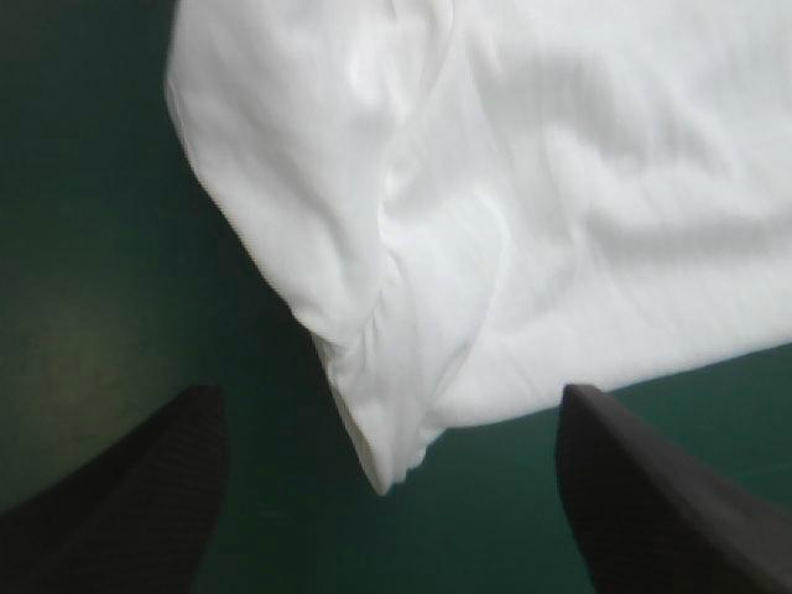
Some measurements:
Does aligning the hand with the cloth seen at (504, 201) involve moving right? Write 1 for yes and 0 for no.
1
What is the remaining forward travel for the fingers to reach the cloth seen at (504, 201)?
0.119 m ahead.
